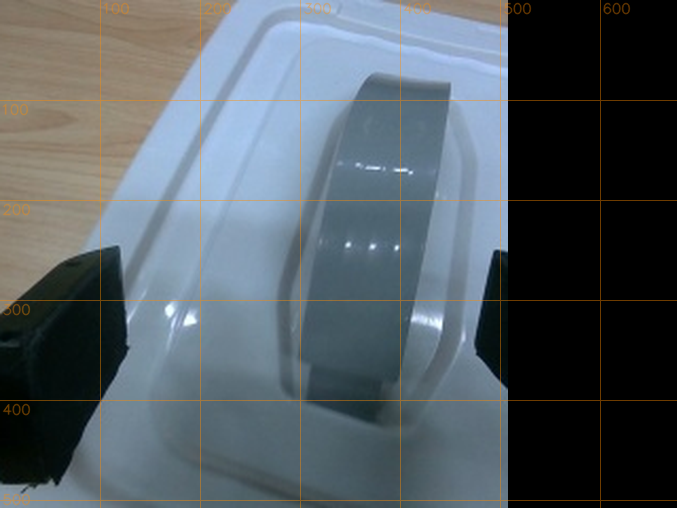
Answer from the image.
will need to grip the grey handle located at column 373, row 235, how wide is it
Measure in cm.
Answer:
2.4 centimeters
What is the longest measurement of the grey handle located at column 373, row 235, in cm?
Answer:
9.4 centimeters
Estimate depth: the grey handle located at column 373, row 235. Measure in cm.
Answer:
10.7 centimeters
